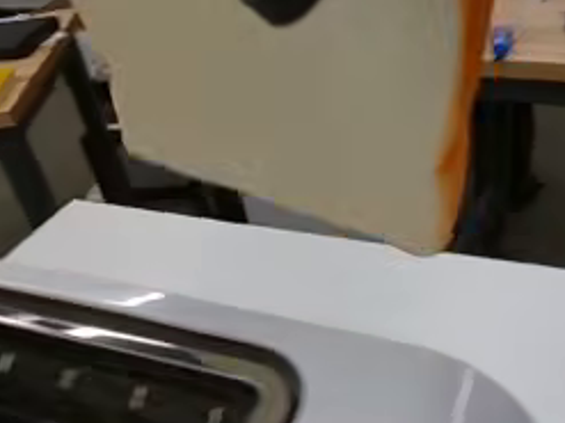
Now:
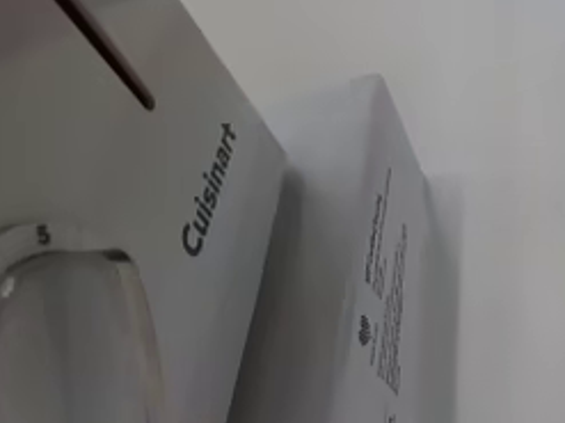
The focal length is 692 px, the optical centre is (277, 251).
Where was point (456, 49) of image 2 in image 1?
out of view
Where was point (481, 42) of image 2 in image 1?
out of view
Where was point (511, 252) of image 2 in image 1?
out of view
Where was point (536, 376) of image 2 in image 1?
out of view
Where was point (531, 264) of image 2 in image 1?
out of view
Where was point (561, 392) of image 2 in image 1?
out of view
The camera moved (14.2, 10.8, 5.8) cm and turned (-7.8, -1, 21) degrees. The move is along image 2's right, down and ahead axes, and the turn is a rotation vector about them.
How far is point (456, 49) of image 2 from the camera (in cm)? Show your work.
Match in image 1: out of view, so can't triangulate
Depth: about 29.3 cm
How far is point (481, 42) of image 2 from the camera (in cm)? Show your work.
Match in image 1: out of view, so can't triangulate
Depth: about 28.9 cm
